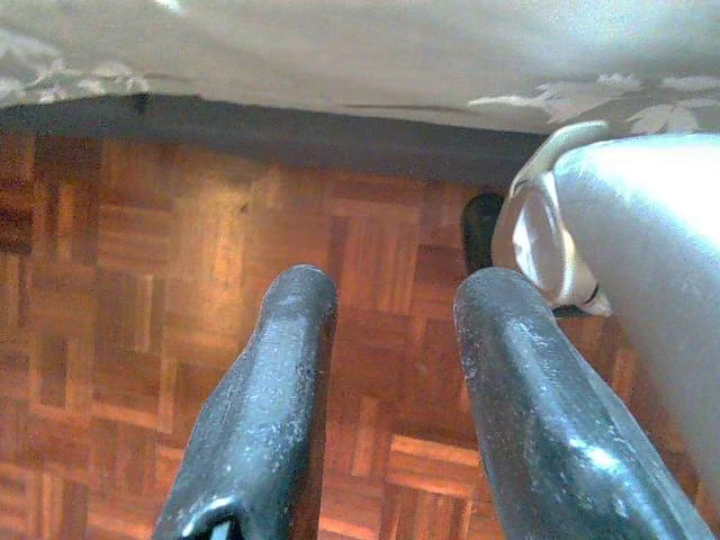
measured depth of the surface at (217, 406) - 61 mm
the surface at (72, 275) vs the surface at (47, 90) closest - the surface at (47, 90)
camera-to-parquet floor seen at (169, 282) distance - 711 mm
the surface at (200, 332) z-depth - 711 mm
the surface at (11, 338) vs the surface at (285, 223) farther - the surface at (11, 338)
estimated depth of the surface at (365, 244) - 648 mm
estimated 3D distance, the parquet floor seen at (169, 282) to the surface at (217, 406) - 712 mm
